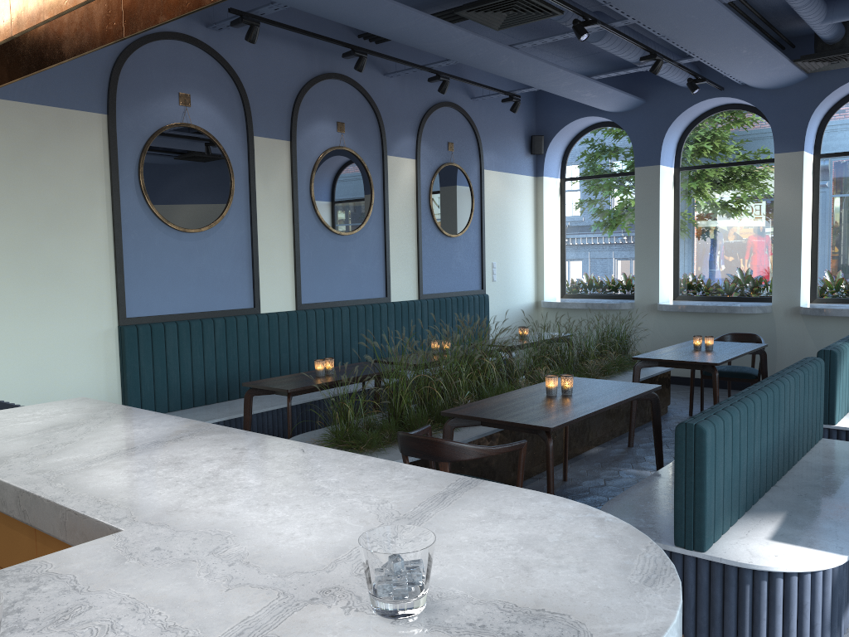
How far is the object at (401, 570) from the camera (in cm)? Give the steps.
Edge pixels: (397, 524), (397, 617)
Physical span ≈ 13.2 cm
Span in the image = 617 − 524 = 93 px
Focal length ≈ 740 px
Distance from the camera = focal length × physical span ÷ span in the image = 740 × 13.2 ÷ 93 = 105.0 cm
